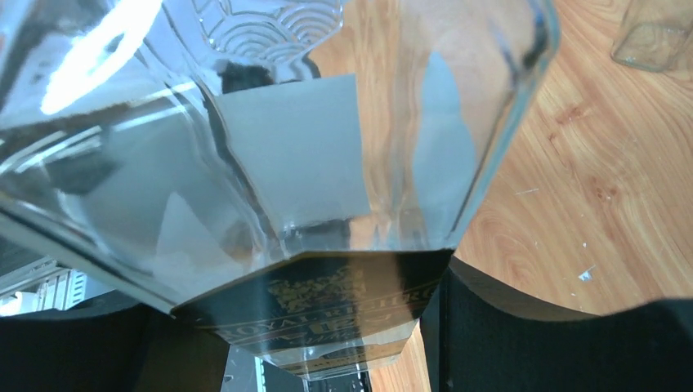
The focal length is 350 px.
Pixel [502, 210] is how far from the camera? The estimated depth of pixel [502, 210] from the camera is 365 mm.
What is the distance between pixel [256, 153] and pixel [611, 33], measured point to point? The direct distance between pixel [256, 153] and pixel [611, 33] works out to 478 mm.
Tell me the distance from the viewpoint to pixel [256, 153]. In camera coordinates, pixel [256, 153] has a depth of 56 mm.
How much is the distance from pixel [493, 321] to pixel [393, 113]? The real-world distance between pixel [493, 321] and pixel [393, 113] is approximately 41 mm.
